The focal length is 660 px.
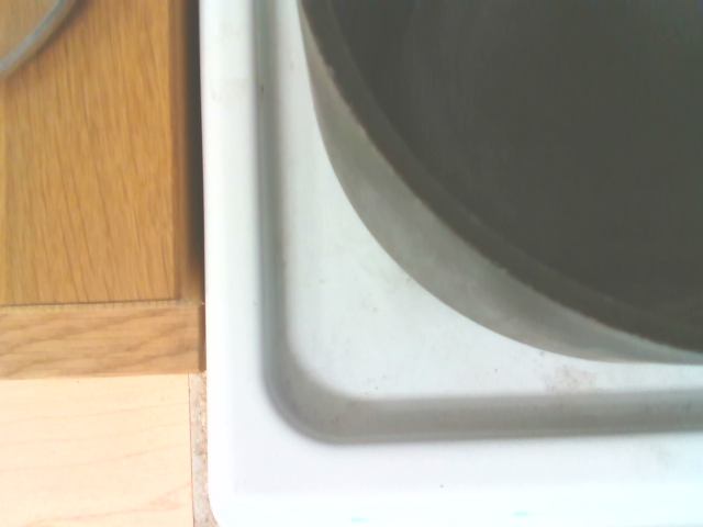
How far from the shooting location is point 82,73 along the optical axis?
21.3 cm

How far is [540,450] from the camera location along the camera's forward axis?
20.0 cm

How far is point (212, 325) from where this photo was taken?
206mm

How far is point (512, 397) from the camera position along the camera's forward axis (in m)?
0.207

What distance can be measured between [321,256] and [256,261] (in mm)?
20

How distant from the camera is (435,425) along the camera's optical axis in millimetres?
206

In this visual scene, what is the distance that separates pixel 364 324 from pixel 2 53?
144 millimetres

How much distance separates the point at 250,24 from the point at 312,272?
81 millimetres

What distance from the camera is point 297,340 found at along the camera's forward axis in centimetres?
20.9

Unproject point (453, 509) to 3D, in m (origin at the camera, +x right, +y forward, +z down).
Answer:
(0.030, 0.199, 0.075)

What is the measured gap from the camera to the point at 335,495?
0.200m

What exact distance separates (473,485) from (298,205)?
0.100 m

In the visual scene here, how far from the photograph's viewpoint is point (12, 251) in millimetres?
211

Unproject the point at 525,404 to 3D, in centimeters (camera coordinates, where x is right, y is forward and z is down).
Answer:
(5.3, 20.7, 4.5)

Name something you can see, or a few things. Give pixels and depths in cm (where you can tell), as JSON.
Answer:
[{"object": "pot", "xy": [526, 176]}, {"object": "counter", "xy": [100, 176], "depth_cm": 21.2}]
